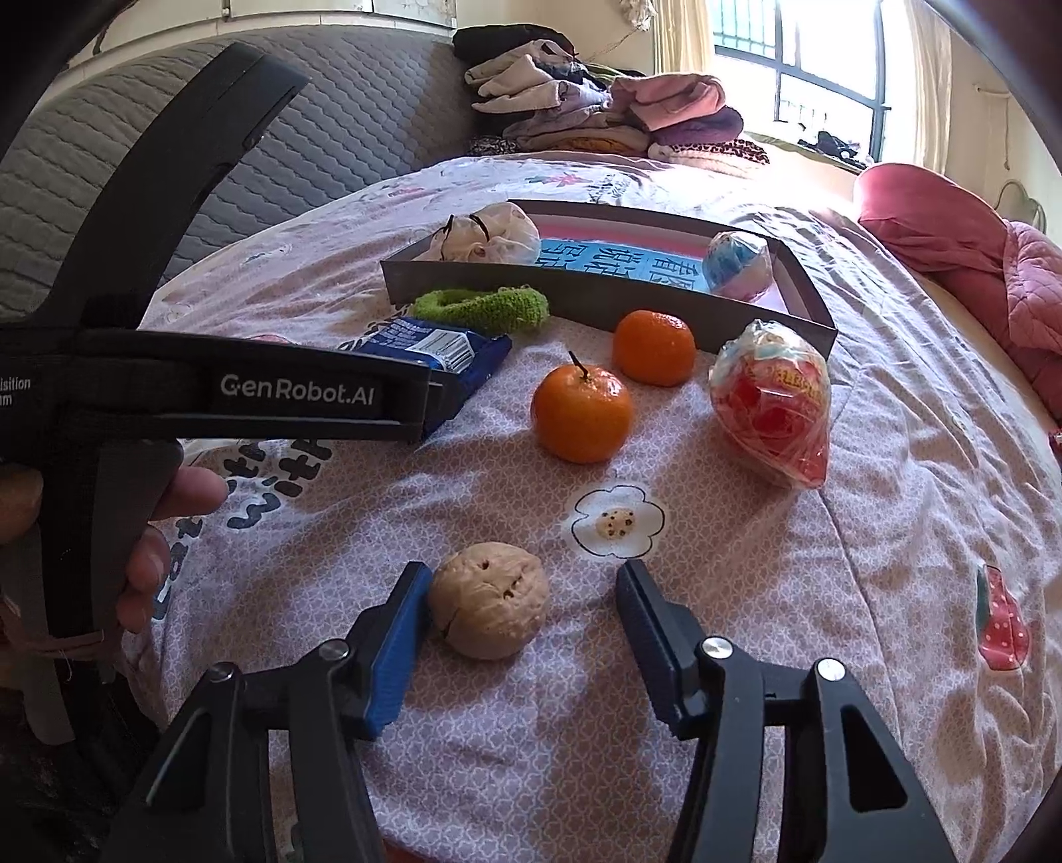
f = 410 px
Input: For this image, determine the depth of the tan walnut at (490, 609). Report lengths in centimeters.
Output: 9.7 centimeters.
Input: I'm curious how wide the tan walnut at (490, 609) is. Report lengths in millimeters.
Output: 33 millimeters.
